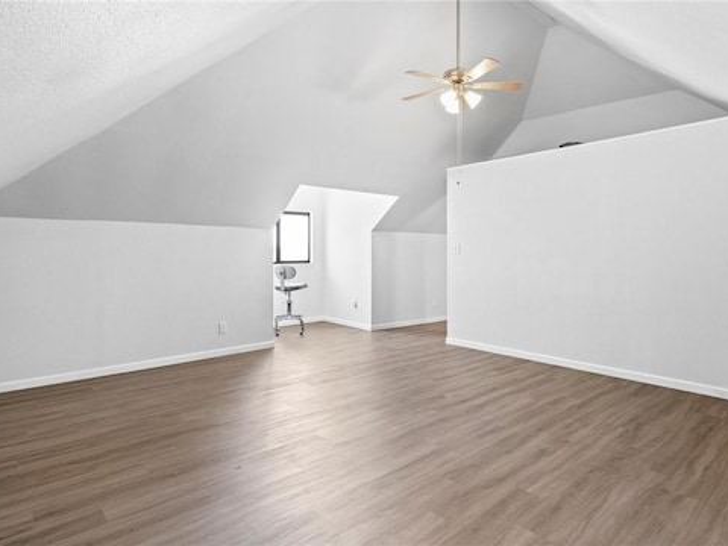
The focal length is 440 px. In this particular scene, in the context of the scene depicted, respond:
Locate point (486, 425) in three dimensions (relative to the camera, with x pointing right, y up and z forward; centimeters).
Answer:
(90, -111, 317)

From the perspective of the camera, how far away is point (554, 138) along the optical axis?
645 cm

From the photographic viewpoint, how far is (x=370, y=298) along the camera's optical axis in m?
7.34

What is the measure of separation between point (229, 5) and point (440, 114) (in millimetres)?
3969

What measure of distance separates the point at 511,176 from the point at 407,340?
273cm

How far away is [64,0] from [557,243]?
4.64m

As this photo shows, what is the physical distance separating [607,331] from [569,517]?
9.41 ft

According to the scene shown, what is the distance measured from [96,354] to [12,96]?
12.0ft

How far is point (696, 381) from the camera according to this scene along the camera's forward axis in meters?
3.73

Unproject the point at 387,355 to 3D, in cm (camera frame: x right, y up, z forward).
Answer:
(31, -103, 548)

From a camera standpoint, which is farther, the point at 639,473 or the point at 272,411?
the point at 272,411

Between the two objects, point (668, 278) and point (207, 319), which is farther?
point (207, 319)

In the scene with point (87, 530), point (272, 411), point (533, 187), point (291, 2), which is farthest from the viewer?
point (533, 187)

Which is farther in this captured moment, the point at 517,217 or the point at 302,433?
the point at 517,217

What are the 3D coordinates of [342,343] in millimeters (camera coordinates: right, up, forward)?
(-292, -999, 6282)

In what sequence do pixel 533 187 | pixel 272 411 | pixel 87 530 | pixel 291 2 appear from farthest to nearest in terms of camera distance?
pixel 533 187
pixel 272 411
pixel 291 2
pixel 87 530

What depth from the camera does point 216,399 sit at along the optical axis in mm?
3928

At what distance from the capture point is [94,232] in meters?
4.75

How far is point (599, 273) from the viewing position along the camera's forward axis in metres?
4.44

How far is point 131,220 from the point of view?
4.92 m

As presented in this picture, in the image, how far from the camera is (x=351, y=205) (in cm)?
760

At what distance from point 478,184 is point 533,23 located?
75.5 inches

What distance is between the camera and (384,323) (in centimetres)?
752
